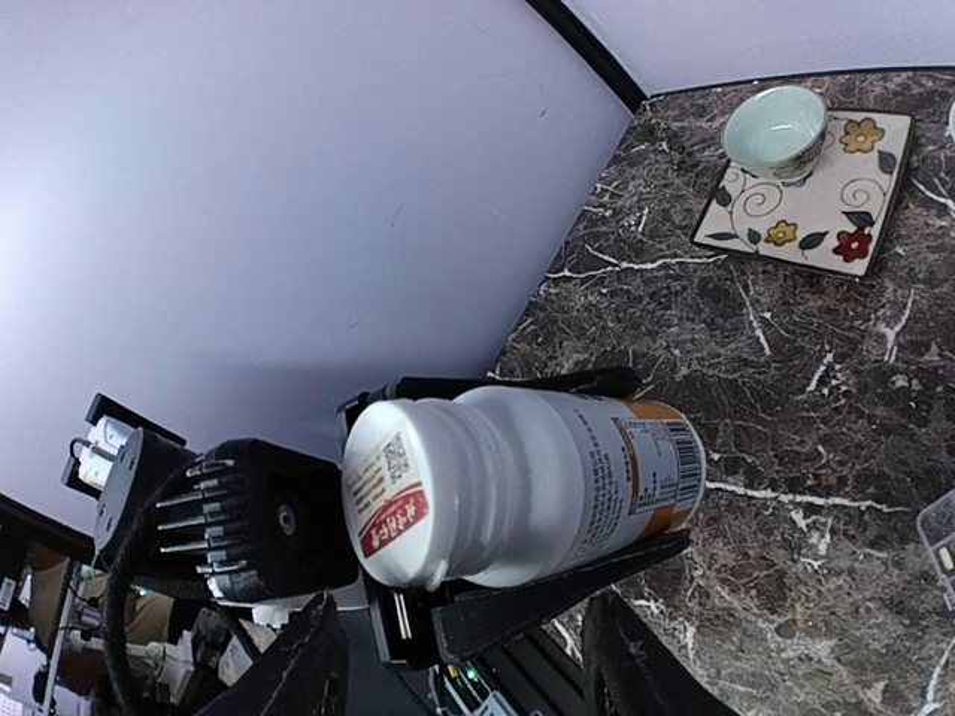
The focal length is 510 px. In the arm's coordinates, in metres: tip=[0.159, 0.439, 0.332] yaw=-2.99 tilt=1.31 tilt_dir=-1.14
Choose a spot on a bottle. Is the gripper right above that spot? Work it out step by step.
Bottle: at (499, 485)
Where the gripper would land: (802, 654)
Offset right in the image ≈ 0.016 m, after correcting for the viewing angle (in raw pixels, the point is left of the landing spot)
Offset up in the image ≈ 0.023 m
Image right, in the arm's axes = (cos(yaw), sin(yaw)) = (cos(-2.99), sin(-2.99)) = (-0.989, -0.151)
Image up, in the arm's axes = (-sin(yaw), cos(yaw)) = (0.151, -0.989)
Move = offset right × image right + offset up × image up = 0.016 × (-0.989, -0.151) + 0.023 × (0.151, -0.989) = (-0.012, -0.025) m
New position = tip + move = (0.159, 0.439) + (-0.012, -0.025) = (0.147, 0.414) m
Distance to move = √((-0.012)² + (-0.025)²) = 0.028 m
Lined up (within 0.02 m)? 0.028 ≥ 0.02, so no
